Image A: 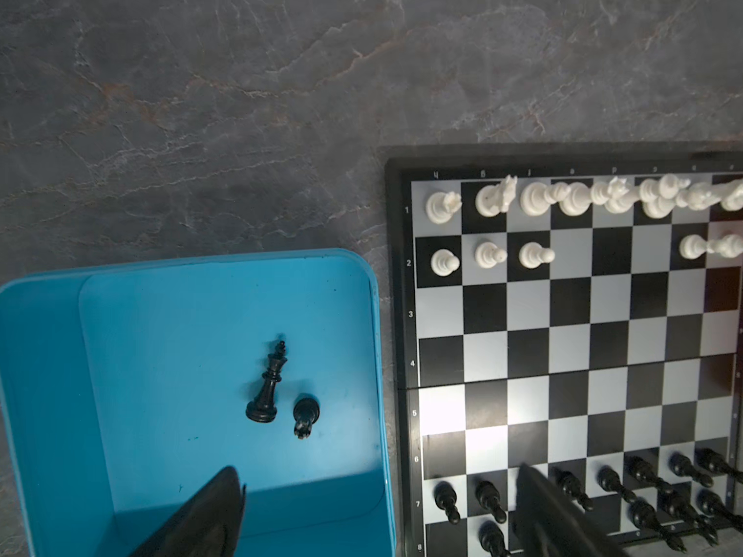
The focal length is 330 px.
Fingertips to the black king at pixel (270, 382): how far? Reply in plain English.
Around 5.5 inches to the black king at pixel (270, 382).
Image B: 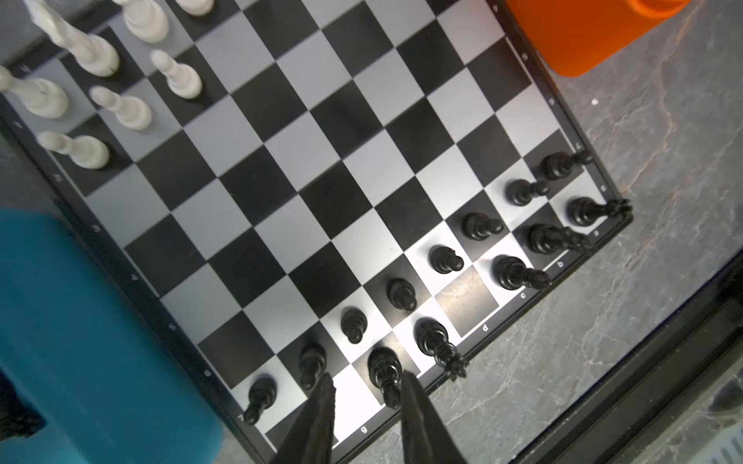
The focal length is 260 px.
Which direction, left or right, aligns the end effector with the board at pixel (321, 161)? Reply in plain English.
left
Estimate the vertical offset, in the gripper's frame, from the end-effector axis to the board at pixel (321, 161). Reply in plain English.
Target offset 2.2 inches up.
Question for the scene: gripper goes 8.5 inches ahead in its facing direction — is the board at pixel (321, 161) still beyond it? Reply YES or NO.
NO
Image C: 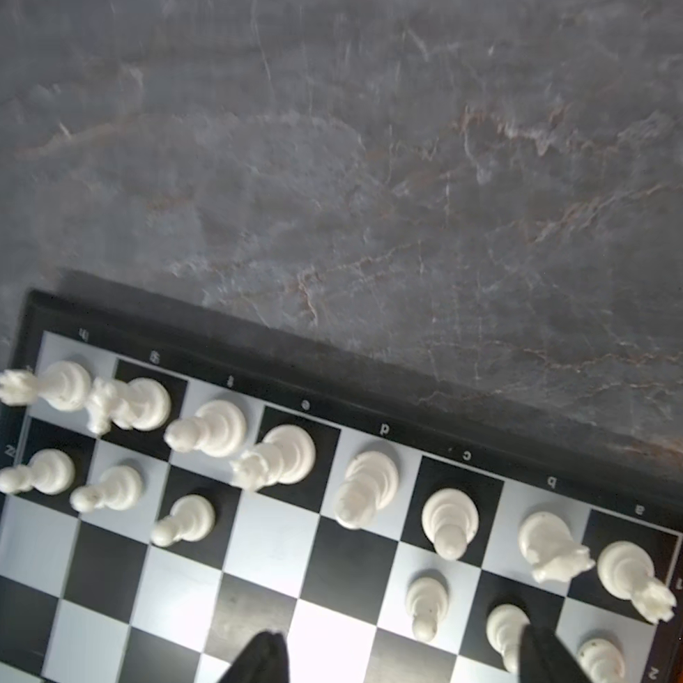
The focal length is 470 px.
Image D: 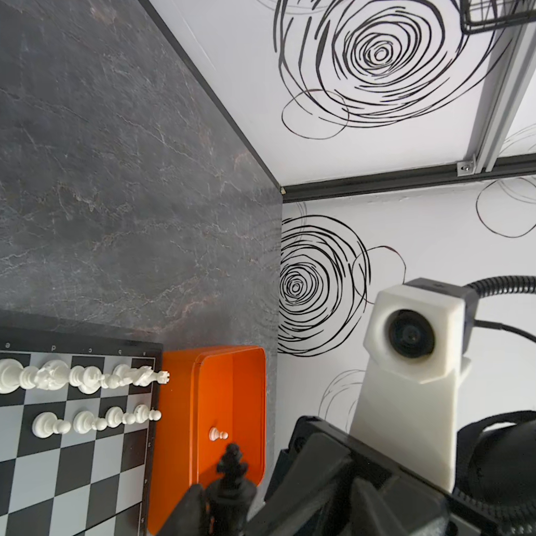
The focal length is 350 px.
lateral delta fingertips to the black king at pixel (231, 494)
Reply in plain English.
Best guess: 0.4 inches left.
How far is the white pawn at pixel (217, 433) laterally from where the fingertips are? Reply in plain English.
3.3 inches left, more or less.
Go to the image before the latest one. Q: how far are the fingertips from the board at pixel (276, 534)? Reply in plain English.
roughly 3.8 inches
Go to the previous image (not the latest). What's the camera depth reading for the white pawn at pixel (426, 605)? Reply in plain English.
It's about 6.4 inches away.
